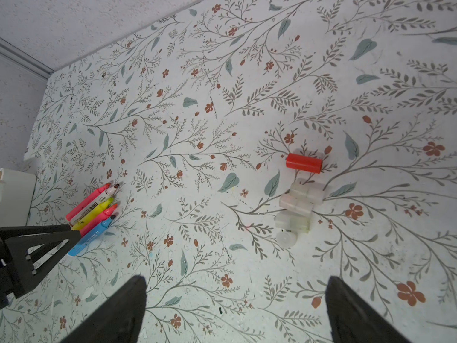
1. Distance, please: fingertips to the yellow pen at x=103, y=205. Answer in cm.
35.2 centimetres
2. Quick one: lateral offset from the jaws to the red pen cap at x=301, y=162, in cm?
right: 7.6 centimetres
3. What is the forward (approach-axis) distance from the jaw tips to the red pen cap at x=301, y=162, in cm?
14.7 centimetres
